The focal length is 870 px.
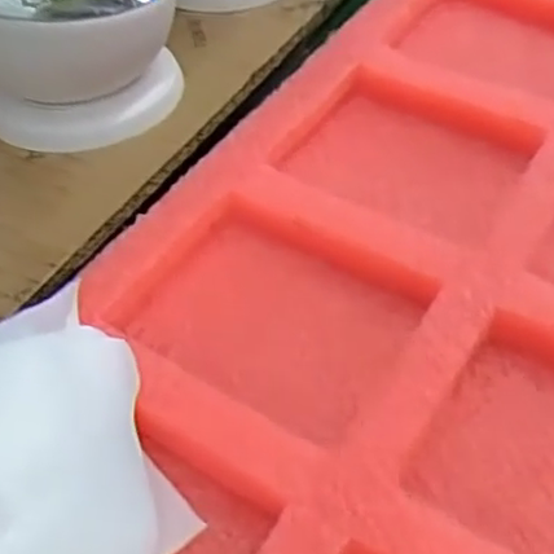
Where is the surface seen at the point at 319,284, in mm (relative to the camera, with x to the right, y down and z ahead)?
(11, 2, 230)

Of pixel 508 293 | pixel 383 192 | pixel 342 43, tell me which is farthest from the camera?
pixel 342 43

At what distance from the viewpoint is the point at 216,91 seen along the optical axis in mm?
320

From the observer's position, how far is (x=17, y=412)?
0.182 m

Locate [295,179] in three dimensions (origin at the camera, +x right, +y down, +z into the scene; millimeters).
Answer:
(5, -27, 242)

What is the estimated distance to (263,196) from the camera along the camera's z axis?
0.237 metres

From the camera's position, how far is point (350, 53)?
0.277m

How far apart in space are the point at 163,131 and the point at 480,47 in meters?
0.113

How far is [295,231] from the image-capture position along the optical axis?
23.3 cm

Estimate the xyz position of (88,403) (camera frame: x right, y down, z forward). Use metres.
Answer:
(-0.041, 0.027, 0.187)

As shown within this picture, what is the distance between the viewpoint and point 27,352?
192 millimetres

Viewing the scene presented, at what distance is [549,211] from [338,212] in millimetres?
57

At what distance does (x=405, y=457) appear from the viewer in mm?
184

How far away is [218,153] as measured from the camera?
24.7 cm

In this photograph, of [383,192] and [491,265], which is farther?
[383,192]

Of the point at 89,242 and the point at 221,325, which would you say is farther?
the point at 89,242

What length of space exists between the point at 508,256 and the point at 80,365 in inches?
4.29

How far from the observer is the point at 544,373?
20.9 cm

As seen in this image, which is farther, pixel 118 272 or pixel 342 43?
pixel 342 43

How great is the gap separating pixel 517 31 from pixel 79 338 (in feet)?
0.648

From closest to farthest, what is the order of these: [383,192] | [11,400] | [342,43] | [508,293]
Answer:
1. [11,400]
2. [508,293]
3. [383,192]
4. [342,43]

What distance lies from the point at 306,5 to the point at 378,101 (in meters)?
0.107

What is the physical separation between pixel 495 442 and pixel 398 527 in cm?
3.7
